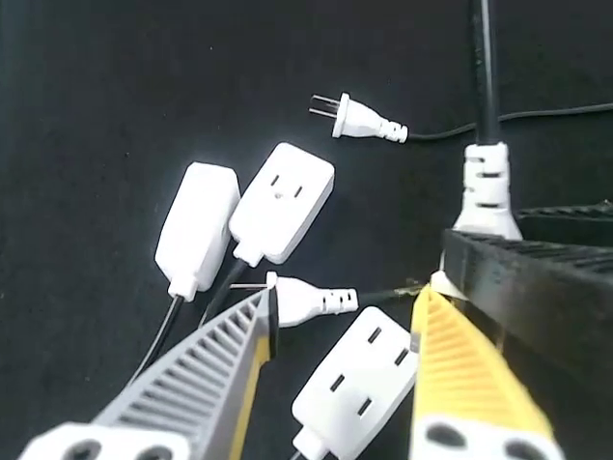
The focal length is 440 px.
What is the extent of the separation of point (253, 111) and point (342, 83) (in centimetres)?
5.5

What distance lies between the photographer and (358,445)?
0.159m

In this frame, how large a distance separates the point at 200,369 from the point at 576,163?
227 mm

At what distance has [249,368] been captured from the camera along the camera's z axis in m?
0.104

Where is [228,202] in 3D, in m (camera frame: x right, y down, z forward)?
(-0.034, -0.012, 0.189)

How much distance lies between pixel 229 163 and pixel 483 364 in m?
0.164

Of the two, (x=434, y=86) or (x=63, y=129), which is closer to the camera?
(x=63, y=129)

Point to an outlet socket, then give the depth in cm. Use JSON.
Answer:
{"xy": [358, 389], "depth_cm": 16.5}

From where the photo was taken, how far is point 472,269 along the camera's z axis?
0.108m

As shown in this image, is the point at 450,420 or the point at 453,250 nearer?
the point at 450,420

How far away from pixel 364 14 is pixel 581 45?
0.137 m

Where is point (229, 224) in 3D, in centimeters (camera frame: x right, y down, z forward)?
(-3.4, -0.2, 19.2)

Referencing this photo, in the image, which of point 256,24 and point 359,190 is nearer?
point 359,190

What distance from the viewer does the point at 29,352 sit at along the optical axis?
0.179 metres

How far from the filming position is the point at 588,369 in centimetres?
7.4

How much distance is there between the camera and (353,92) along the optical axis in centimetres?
25.1

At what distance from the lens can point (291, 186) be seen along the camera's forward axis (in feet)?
0.649

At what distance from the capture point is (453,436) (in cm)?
7.5
